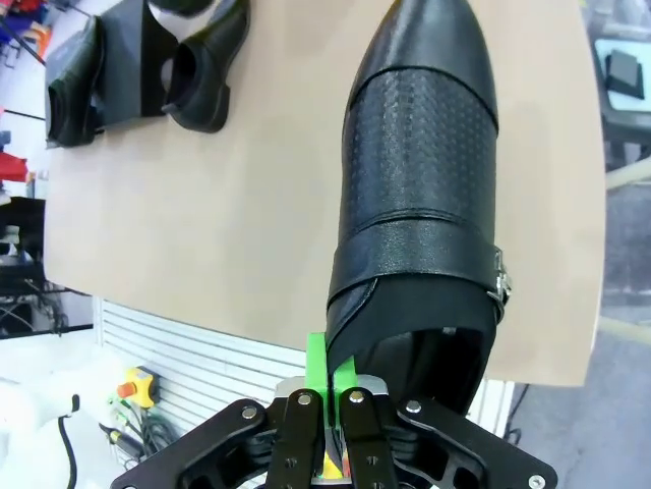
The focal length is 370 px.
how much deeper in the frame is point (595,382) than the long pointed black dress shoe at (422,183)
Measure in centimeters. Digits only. 87.3
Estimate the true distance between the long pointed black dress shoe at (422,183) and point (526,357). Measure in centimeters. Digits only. 33.0
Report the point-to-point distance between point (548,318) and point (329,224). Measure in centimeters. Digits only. 28.9
